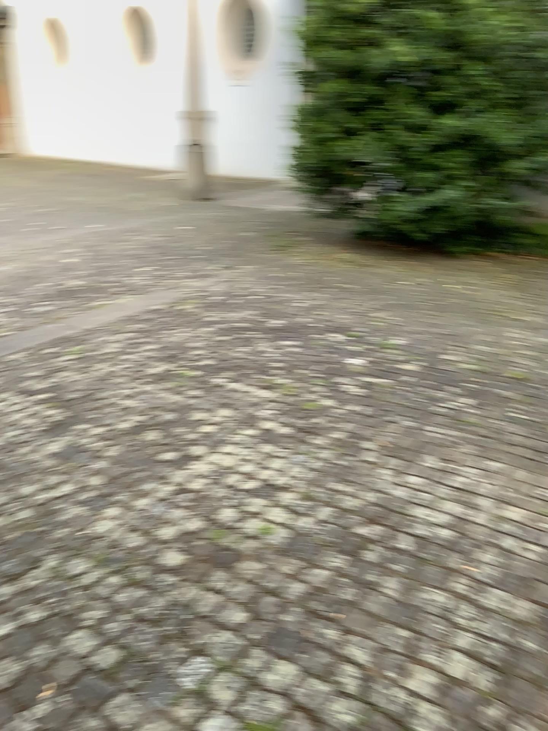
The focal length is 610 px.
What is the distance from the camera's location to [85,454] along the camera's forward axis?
2.87 meters

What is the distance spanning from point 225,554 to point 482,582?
89cm

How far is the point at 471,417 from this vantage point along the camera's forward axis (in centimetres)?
319

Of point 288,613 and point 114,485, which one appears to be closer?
point 288,613

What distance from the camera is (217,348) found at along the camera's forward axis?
418cm

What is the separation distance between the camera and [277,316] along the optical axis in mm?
4840

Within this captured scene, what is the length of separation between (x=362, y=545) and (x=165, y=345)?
241cm

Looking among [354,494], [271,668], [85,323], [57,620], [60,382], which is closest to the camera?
[271,668]

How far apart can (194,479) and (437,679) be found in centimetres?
132

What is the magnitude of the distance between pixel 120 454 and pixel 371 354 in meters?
1.89

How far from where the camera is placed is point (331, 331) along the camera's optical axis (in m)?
4.52

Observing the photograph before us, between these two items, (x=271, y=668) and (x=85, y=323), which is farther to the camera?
(x=85, y=323)

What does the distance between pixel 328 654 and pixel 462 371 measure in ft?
7.85

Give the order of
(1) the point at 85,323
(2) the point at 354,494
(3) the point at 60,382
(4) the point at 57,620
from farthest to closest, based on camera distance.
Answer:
(1) the point at 85,323, (3) the point at 60,382, (2) the point at 354,494, (4) the point at 57,620

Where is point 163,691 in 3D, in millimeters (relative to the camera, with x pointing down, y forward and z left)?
(889, 1650, 305)

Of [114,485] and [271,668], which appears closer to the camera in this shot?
[271,668]

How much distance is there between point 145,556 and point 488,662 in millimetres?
1173

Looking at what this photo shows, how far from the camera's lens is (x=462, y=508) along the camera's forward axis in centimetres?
243

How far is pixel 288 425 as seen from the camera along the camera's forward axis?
3.12 metres

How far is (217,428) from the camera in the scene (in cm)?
310

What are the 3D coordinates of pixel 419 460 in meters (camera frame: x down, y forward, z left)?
(0.44, 2.78, -0.66)

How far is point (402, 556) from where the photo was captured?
216cm

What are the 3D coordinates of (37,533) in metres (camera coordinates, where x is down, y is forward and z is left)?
(0.65, 2.31, 0.91)
